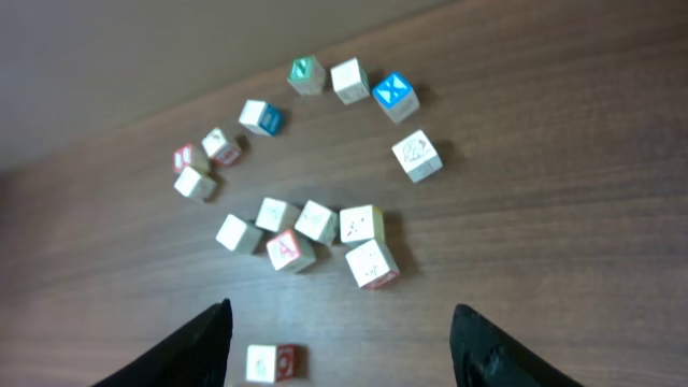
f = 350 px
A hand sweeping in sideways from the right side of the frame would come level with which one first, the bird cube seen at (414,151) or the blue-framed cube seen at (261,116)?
The bird cube.

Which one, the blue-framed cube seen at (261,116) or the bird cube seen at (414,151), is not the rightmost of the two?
The blue-framed cube.

